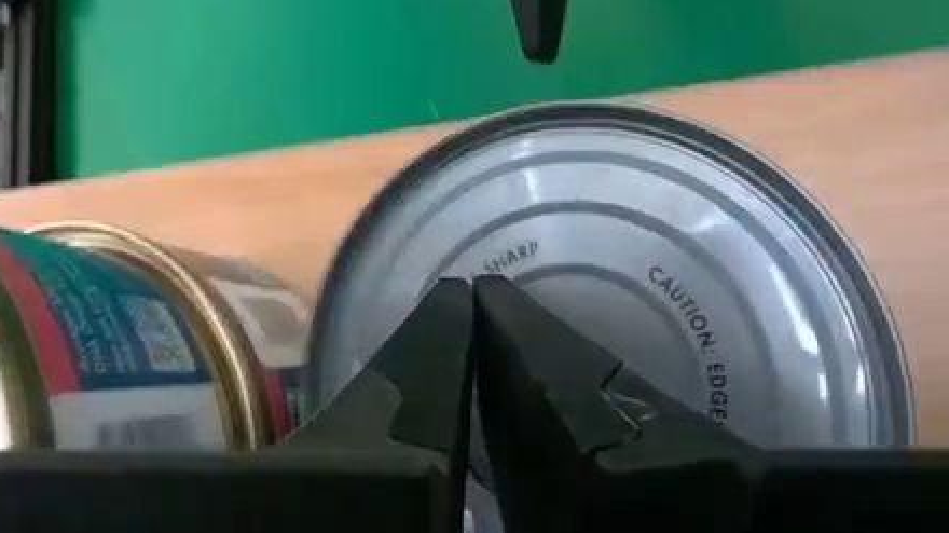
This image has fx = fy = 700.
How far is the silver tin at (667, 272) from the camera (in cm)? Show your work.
Actual size ≈ 7.7 cm
Endpoints: (342, 243), (879, 292)
Size in the image = √((879 − 342)² + (292 − 243)²) = 539 px
Distance from the camera = focal length × actual size ÷ size in the image = 700 × 7.7 ÷ 539 = 10.0 cm
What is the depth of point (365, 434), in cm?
6.1
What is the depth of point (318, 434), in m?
0.06
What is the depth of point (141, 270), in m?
0.12
